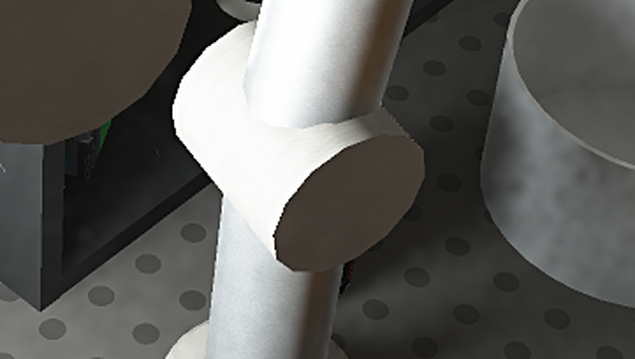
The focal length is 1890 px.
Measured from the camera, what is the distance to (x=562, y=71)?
107.2cm

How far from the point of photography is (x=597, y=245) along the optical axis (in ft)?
3.14

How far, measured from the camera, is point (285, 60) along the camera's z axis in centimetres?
70.8

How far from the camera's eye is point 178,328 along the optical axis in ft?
3.07

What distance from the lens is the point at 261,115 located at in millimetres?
730

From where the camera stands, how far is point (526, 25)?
1.01 metres

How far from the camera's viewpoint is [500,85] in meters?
0.98
